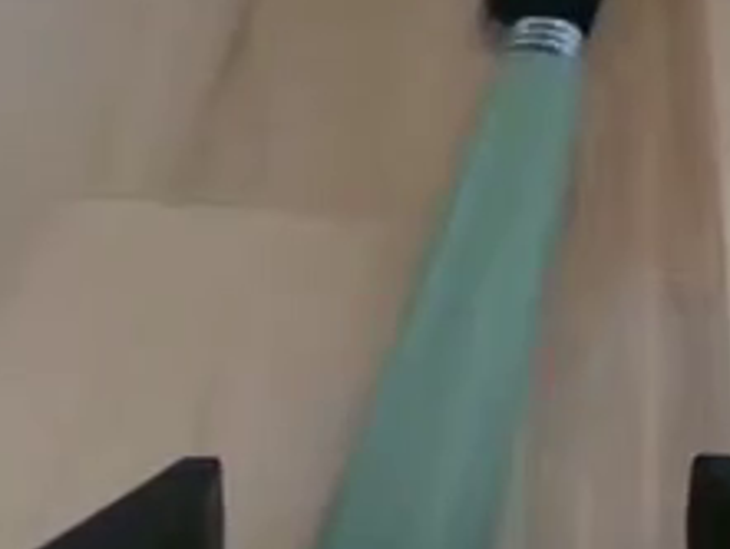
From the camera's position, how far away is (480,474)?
0.397ft

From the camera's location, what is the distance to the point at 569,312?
13.7 centimetres

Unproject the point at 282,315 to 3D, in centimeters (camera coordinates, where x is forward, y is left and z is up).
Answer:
(13.7, 1.1, -0.5)

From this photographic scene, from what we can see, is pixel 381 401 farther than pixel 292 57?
No

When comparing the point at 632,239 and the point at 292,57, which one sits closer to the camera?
the point at 632,239

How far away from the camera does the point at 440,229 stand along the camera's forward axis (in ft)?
0.472

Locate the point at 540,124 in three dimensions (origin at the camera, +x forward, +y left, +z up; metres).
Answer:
(0.154, -0.025, 0.021)

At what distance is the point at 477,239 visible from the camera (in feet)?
0.462

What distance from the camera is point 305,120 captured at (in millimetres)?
158

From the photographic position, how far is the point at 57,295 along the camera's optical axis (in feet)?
0.459

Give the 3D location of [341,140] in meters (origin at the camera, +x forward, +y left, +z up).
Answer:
(0.156, 0.003, 0.019)

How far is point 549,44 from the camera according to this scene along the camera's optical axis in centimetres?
16.4

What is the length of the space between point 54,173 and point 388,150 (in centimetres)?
4.8

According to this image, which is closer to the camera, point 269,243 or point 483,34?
point 269,243

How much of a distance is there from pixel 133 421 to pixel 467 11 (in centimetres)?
8.6

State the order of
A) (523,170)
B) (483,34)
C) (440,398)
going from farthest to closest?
(483,34) → (523,170) → (440,398)

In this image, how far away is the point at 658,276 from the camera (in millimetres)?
140

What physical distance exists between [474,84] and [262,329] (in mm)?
53

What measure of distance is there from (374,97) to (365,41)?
0.50 inches

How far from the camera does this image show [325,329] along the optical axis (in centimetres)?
13.6

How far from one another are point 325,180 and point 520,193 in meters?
0.027

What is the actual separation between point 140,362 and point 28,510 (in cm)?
2.3

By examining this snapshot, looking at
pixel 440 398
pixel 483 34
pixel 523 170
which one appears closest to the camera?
pixel 440 398
